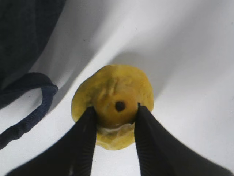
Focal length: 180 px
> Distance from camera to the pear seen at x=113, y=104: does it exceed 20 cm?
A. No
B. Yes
A.
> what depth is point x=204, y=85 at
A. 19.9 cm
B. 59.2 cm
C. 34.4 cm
A.
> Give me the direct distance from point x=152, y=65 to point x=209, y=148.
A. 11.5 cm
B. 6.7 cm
A.
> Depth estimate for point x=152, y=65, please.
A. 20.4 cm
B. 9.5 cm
A.
